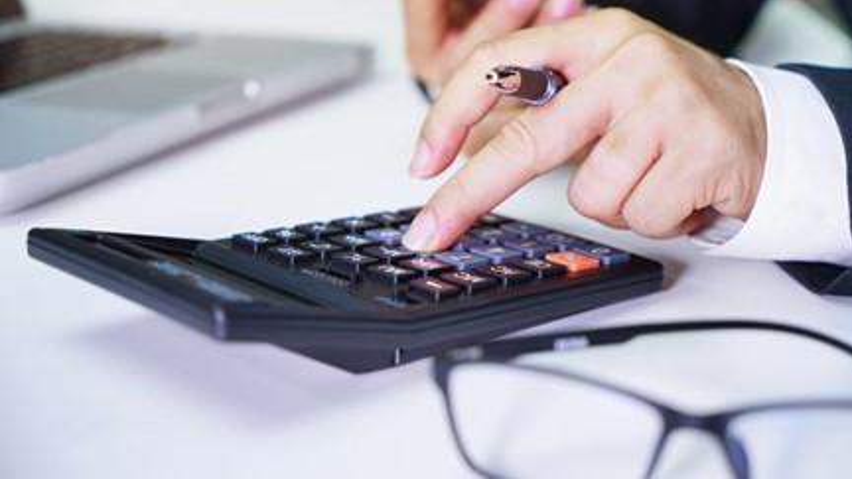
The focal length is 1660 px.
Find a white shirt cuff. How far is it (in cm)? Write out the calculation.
Position in the image: (791, 182)
Endpoints: (785, 259), (801, 75)
Span in the image = √((801 − 785)² + (259 − 75)²) = 185 px
Actual span ≈ 6.8 cm
Distance from the camera = focal length × actual span / span in the image = 1660 × 6.8 / 185 = 61.0 cm
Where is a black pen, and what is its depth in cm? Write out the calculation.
Position in the image: (525, 81)
Endpoints: (486, 75), (561, 87)
Span in the image = √((561 − 486)² + (87 − 75)²) = 76 px
Actual span ≈ 2.8 cm
Distance from the camera = focal length × actual span / span in the image = 1660 × 2.8 / 76 = 61.2 cm
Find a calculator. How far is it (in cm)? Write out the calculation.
Position in the image: (359, 280)
Endpoints: (28, 251), (661, 286)
Span in the image = √((661 − 28)² + (286 − 251)²) = 634 px
Actual span ≈ 21.0 cm
Distance from the camera = focal length × actual span / span in the image = 1660 × 21.0 / 634 = 55.0 cm
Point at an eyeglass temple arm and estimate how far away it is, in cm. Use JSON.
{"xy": [683, 326], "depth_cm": 53.0}
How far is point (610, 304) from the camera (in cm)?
58.5
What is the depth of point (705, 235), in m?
0.647
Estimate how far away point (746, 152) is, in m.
0.609
